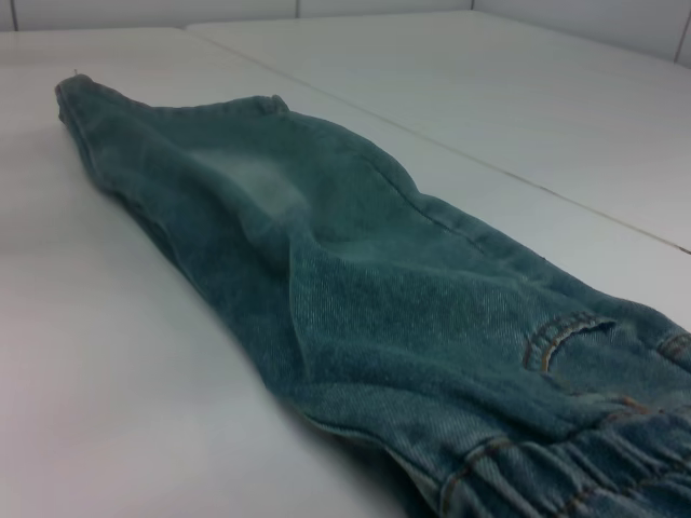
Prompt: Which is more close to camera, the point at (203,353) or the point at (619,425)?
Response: point at (619,425)

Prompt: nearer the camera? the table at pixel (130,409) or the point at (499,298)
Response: table at pixel (130,409)

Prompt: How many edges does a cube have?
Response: Twelve edges

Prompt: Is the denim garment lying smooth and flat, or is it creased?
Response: The garment is creased, with visible folds in the fabric.

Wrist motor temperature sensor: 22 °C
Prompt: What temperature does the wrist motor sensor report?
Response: 22 °C

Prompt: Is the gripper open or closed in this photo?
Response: This cannot be determined, as no part of the gripper is visible.

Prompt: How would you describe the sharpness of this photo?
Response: The photo is somewhat soft and lacks fine detail.

